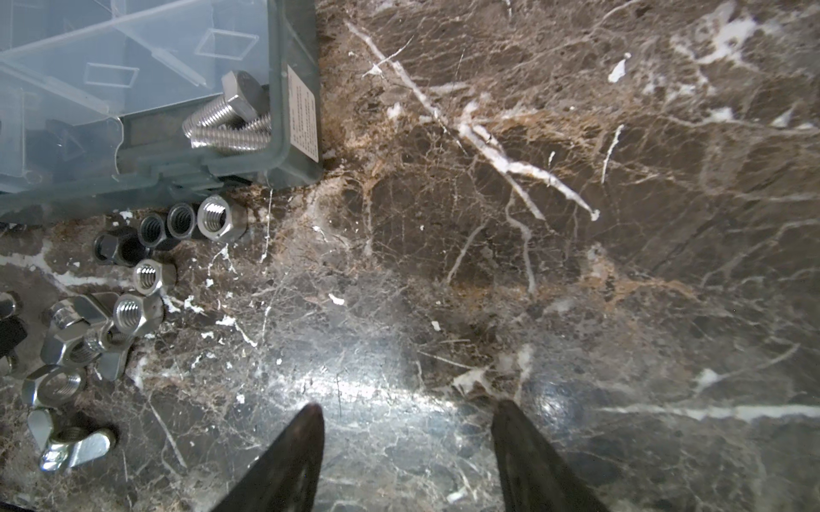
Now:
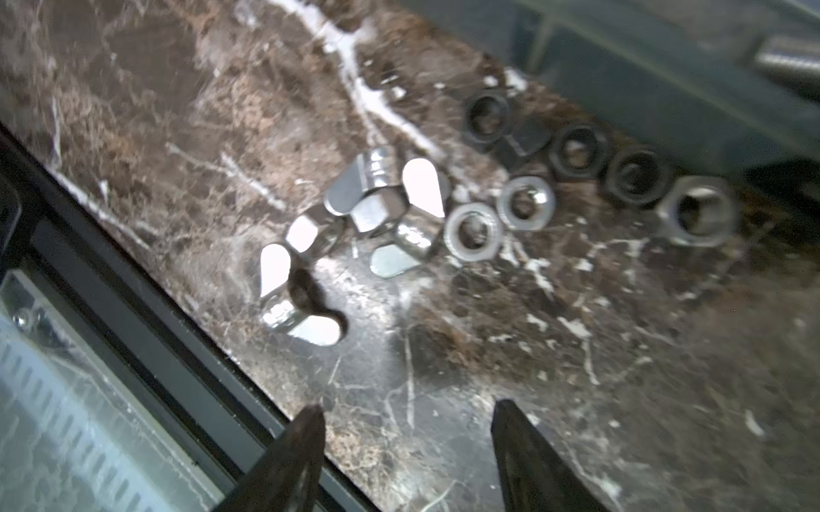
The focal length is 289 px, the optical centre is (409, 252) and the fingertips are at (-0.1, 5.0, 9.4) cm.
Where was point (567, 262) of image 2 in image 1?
[201, 287]
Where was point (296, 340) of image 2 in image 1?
[94, 466]
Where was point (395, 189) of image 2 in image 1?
[81, 321]
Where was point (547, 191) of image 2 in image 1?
[152, 263]
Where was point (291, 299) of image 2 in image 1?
[59, 439]
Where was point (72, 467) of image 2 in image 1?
out of view
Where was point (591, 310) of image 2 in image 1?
[227, 304]
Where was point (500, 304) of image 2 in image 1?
[185, 341]
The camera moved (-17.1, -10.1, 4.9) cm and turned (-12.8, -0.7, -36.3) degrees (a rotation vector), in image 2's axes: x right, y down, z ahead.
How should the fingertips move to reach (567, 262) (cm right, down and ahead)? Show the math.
In image 1: (201, 287)
Lens distortion: small
Without the rotation = (201, 287) rotated by (12.8, 0.7, 36.3) degrees = (237, 92)
Disparity in x = 237 - 567 = -330 px
Pixels from centre = 237 - 409 = -172 px
Depth = (focal length × move right - pixels from centre × move ahead) / disparity = (289 × (-17.1) - (-172) × 4.9) / (-330) = (-4941.9 - (-842.8)) / (-330) = -4099.1 / (-330) = 12.4 cm
Right of the camera = (x - centre x) × depth / focal length = (567 - 409) × 12.4 / 289 = 6.8 cm
Down from the camera = (y - centre y) × depth / focal length = (262 - 252) × 12.4 / 289 = 0.4 cm
From the fingertips = (right, down, depth) - fingertips = (6.8, 0.4, 12.4) - (-0.1, 5.0, 9.4) = (6.9, -4.6, 3.0) cm
Between the fingers? no
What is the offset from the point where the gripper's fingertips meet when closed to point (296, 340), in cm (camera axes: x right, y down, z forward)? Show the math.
In image 1: (94, 466)
Lens distortion: small
Without the rotation = (94, 466) rotated by (12.8, 0.7, 36.3) degrees = (76, 180)
Disparity in x = 76 - 296 = -220 px
Pixels from centre = 76 - 409 = -333 px
Depth = (focal length × move right - pixels from centre × move ahead) / disparity = (289 × (-17.1) - (-333) × 4.9) / (-220) = (-4941.9 - (-1631.7)) / (-220) = -3310.2 / (-220) = 15.0 cm
Right of the camera ≈ -5.9 cm
Down from the camera ≈ 4.3 cm
From the fingertips = (right, down, depth) - fingertips = (-5.9, 4.3, 15.0) - (-0.1, 5.0, 9.4) = (-5.8, -0.7, 5.6) cm
Between the fingers? no
